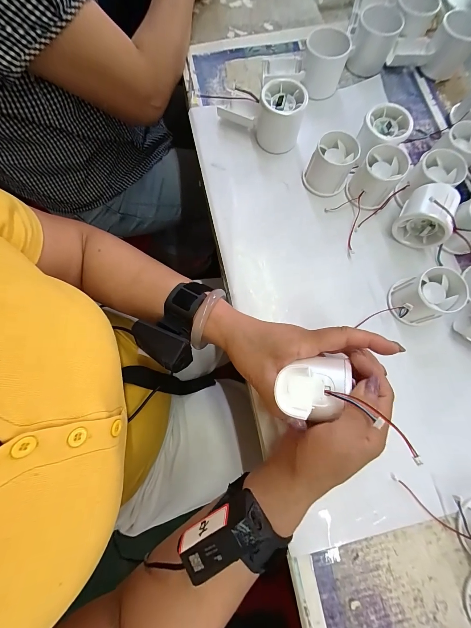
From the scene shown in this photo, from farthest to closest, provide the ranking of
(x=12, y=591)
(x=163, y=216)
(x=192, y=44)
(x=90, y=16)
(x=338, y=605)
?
(x=163, y=216) → (x=192, y=44) → (x=90, y=16) → (x=338, y=605) → (x=12, y=591)

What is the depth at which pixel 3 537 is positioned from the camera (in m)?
0.141

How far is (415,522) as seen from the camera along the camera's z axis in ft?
0.845

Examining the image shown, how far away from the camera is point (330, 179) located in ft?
1.079

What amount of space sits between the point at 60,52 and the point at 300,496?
19.47 inches

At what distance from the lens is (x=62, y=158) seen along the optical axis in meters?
0.428

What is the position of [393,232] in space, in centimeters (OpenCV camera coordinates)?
(19.8, -10.2, 32.0)

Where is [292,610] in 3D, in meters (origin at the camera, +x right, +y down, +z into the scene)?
(0.148, 0.771, 0.666)

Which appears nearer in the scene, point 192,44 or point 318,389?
point 318,389

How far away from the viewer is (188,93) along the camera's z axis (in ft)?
1.244

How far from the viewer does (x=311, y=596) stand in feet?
0.803

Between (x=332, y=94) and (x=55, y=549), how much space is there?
1.949 ft

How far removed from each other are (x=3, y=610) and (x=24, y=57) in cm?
45.0

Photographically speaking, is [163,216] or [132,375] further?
[163,216]

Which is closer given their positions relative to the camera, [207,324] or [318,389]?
[318,389]

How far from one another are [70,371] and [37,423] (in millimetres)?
37

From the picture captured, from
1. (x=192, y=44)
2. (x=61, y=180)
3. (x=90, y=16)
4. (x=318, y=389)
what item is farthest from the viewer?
(x=61, y=180)

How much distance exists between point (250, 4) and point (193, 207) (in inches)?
13.96

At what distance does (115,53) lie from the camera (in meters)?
0.307

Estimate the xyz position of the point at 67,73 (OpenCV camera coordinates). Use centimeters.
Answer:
(-19.6, -27.9, 29.8)

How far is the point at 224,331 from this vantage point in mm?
246

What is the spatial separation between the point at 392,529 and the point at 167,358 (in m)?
0.283

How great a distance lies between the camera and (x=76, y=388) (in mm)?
190
